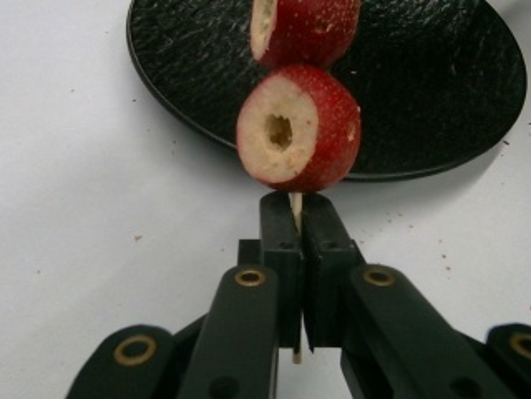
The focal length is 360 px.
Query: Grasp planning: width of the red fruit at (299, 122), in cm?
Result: 3.1 cm
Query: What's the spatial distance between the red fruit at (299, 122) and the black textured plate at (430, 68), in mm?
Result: 152 mm
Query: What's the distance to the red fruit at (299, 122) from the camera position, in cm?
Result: 8.0 cm
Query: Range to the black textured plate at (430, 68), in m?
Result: 0.194 m
